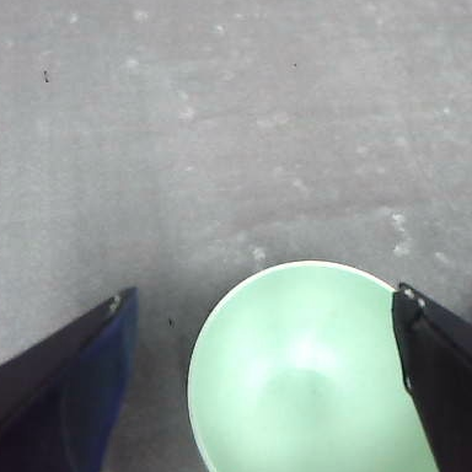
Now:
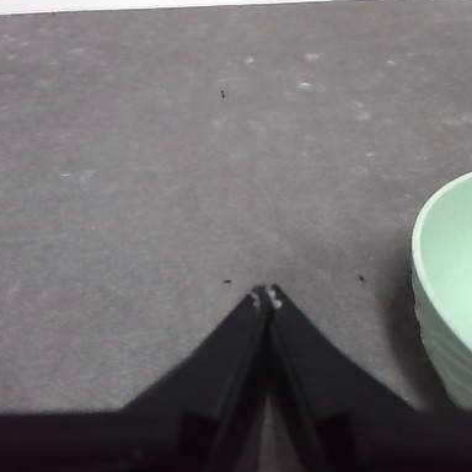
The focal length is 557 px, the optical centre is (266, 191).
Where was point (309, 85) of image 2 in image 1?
[136, 64]
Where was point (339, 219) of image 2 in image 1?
[157, 255]
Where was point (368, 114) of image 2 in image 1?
[191, 111]
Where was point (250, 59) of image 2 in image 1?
[74, 17]
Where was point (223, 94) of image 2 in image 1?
[46, 76]
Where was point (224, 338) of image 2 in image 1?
on the gripper
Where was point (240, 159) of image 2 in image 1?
[66, 179]
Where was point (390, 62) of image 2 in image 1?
[219, 28]
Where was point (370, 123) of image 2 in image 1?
[192, 124]
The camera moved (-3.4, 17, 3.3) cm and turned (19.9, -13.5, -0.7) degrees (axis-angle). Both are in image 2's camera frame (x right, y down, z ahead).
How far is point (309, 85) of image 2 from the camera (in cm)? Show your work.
Match in image 1: (136, 64)
Lens distortion: small
Without the rotation = (136, 64) rotated by (-19.9, 13.5, 0.7) degrees = (272, 261)
Disparity in y = 261 - 85 = 176 px
Pixels from centre = 261 - 191 = 70 px
Depth = (focal length * move down - pixels from centre * move ahead) / disparity = (557 * 17 - 70 * 3.3) / 176 = (9469 - 231) / 176 = 9238 / 176 = 52.5 cm
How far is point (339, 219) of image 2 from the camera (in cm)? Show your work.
Match in image 1: (157, 255)
Lens distortion: small
Without the rotation = (157, 255) rotated by (-19.9, 13.5, 0.7) degrees = (284, 465)
Disparity in y = 465 - 219 = 246 px
Pixels from centre = 465 - 191 = 274 px
Depth = (focal length * move down - pixels from centre * move ahead) / disparity = (557 * 17 - 274 * 3.3) / 246 = (9469 - 904.2) / 246 = 8564.8 / 246 = 34.8 cm
